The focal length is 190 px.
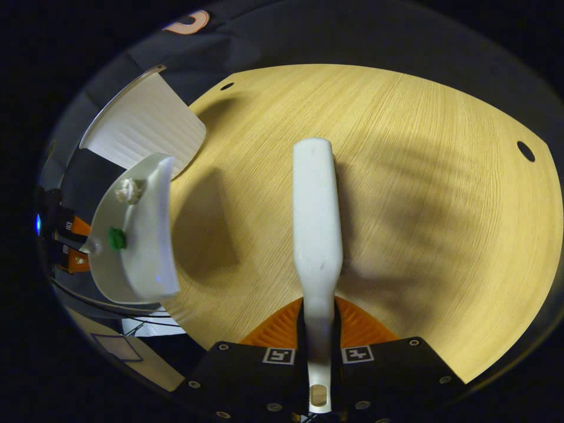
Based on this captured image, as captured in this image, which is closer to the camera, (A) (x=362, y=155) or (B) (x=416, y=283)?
(B) (x=416, y=283)

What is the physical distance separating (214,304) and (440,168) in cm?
33.3

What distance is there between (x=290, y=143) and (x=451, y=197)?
208 millimetres

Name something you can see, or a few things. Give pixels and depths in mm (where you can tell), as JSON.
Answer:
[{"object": "tabletop", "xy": [434, 205], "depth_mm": 145}, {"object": "dustpan", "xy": [140, 235]}, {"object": "broom", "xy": [316, 211], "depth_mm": 113}]

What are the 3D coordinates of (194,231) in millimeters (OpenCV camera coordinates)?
(-125, 31, 247)

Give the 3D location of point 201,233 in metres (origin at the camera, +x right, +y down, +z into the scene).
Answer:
(-0.111, 0.033, 0.241)

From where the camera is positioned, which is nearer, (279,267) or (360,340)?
(360,340)

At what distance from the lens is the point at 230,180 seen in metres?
0.248

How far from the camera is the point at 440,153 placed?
155 millimetres

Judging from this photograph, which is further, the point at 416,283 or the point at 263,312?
the point at 263,312

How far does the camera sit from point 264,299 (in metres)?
0.183

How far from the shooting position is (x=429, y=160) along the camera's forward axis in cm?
16.0

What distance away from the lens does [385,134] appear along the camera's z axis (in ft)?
0.619

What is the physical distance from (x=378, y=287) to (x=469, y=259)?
0.345ft

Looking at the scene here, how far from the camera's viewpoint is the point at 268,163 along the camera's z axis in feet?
0.764

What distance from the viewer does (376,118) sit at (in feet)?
0.651

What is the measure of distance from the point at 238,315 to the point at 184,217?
17.7 centimetres

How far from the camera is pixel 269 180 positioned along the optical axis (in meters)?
0.224
